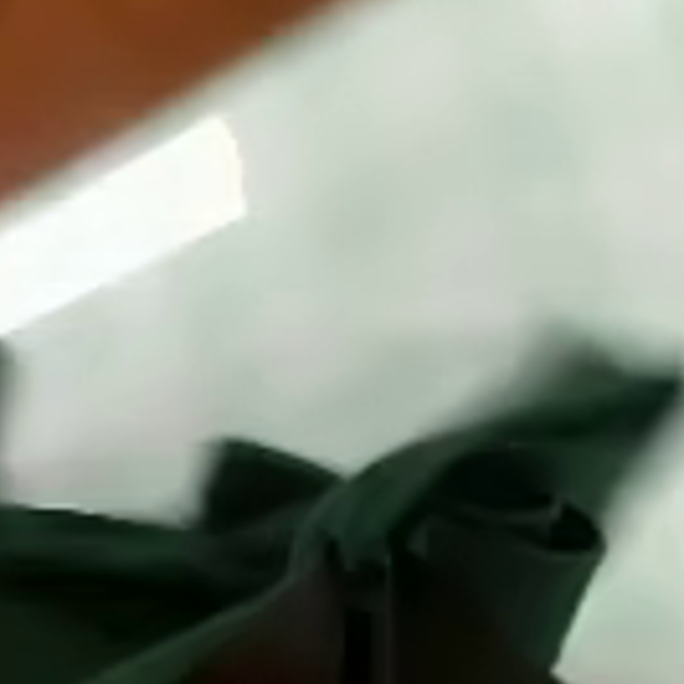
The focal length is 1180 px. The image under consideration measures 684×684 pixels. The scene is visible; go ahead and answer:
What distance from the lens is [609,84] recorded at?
1.316 ft

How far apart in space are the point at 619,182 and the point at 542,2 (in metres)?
0.072

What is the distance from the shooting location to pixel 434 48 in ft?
1.444

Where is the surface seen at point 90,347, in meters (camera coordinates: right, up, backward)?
(-0.114, -0.002, -0.533)

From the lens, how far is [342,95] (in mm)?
463

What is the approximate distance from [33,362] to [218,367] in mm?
111

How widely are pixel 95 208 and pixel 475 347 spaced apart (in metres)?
0.207

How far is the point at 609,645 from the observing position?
1.257 feet

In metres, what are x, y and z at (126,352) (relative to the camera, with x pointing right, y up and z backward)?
(-0.095, -0.005, -0.520)

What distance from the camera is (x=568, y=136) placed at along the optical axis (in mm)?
409

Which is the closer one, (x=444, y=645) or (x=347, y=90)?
(x=444, y=645)

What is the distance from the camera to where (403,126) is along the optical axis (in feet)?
1.467

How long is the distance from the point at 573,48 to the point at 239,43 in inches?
6.24

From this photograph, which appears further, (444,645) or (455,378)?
(455,378)

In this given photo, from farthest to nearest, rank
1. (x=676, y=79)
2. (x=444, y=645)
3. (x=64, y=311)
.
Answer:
(x=64, y=311) > (x=676, y=79) > (x=444, y=645)

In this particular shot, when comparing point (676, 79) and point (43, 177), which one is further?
point (43, 177)

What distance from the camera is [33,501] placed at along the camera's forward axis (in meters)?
0.539

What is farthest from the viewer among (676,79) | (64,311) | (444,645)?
(64,311)

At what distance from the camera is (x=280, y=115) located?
1.576 feet

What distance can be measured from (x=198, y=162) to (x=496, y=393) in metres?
0.174

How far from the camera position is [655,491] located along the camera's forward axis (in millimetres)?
384

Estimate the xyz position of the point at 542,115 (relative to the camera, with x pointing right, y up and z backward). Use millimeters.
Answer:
(71, 80, -415)

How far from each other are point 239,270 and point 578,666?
0.208 m
